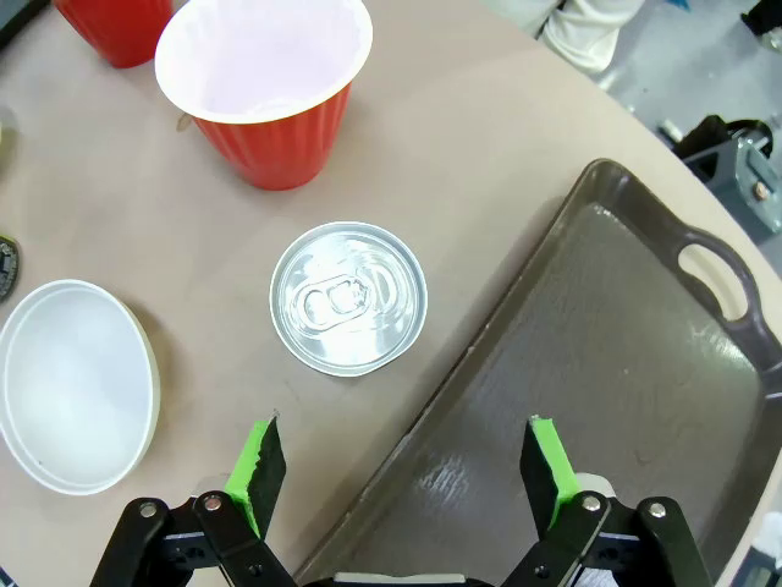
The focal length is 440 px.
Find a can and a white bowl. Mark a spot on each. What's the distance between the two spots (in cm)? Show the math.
Can: pixel (348, 299), depth ≈ 13.7 cm
White bowl: pixel (80, 384), depth ≈ 22.3 cm
Gap across the image ≈ 18.6 cm
Depth gap = 22.3 - 13.7 = 8.6 cm
Straight-line distance = √(gap across the image² + depth gap²) = √(18.6² + 8.6²) = 20.5 cm
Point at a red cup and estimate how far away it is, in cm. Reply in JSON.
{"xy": [124, 29], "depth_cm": 21.5}
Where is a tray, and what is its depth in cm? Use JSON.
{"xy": [609, 343], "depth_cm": 26.5}
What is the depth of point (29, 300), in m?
0.182
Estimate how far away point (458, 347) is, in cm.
25.7
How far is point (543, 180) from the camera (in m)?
0.282
